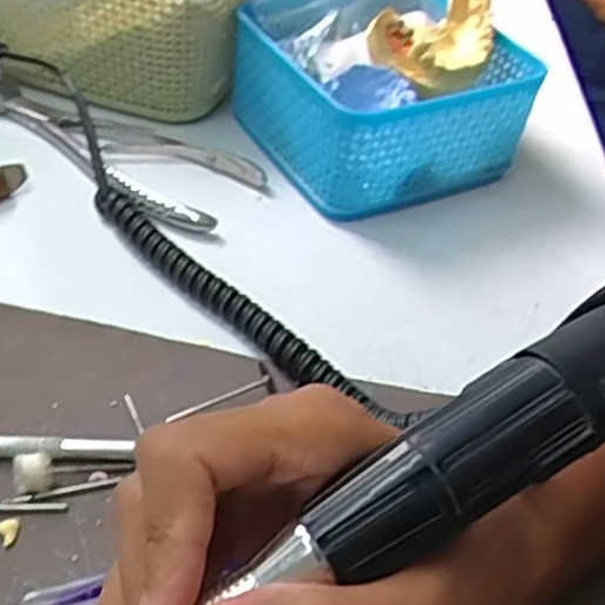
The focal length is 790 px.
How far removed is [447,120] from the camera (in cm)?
41.6

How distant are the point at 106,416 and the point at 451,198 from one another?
23.7 cm

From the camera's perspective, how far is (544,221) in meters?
0.46

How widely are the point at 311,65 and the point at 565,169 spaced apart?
6.35 inches

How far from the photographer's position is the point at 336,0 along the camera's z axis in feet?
1.55

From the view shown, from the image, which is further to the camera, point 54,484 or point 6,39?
point 6,39

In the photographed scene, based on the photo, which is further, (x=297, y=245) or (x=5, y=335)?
(x=297, y=245)

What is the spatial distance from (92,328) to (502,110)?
0.24 m

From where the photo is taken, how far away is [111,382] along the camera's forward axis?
0.32m

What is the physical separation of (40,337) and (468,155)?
249mm

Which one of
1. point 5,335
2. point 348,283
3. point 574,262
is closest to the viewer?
point 5,335

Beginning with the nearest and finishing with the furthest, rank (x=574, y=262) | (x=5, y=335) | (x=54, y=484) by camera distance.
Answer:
(x=54, y=484) < (x=5, y=335) < (x=574, y=262)

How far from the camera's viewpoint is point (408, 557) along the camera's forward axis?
0.18m

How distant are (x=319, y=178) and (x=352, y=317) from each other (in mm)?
85

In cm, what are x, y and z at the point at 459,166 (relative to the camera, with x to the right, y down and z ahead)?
(8.4, -7.2, 44.8)

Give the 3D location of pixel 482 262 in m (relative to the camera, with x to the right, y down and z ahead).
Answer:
(0.092, -0.020, 0.422)

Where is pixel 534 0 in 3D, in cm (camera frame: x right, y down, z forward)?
(20.2, -26.3, 74.7)

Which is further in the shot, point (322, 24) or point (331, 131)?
point (322, 24)

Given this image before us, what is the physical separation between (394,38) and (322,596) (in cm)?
35.0

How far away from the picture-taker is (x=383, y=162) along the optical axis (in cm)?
41.2

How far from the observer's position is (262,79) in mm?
448

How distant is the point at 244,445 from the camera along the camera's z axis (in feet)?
0.60

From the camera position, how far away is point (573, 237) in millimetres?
450
